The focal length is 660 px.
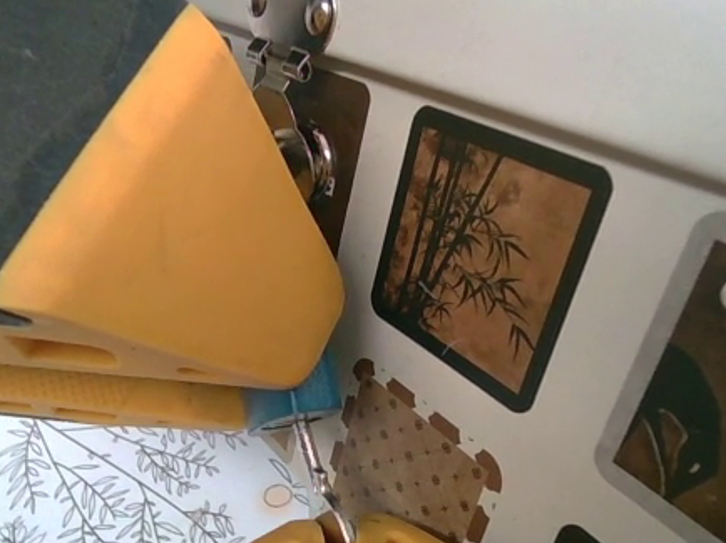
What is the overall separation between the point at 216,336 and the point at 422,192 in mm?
33

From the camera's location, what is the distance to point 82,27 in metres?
0.061

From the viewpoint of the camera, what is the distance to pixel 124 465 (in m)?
0.210

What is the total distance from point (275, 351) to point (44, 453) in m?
0.180

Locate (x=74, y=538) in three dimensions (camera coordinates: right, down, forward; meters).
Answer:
(-0.087, 0.081, 0.190)

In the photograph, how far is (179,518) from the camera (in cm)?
19.2

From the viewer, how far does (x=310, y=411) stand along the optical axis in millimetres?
83

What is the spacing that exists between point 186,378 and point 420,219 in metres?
0.036

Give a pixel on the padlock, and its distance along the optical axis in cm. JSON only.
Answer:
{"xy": [305, 398], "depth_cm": 8.4}

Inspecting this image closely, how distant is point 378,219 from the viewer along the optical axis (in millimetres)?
92

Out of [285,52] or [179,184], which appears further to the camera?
[285,52]

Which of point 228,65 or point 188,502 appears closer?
point 228,65

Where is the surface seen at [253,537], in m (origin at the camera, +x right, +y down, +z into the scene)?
(-0.032, 0.078, 0.186)

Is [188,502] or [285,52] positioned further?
[188,502]

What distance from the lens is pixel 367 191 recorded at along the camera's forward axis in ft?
0.306

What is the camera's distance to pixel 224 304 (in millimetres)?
68

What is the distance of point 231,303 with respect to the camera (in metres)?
0.069

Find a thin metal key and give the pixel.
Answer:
[313,456]
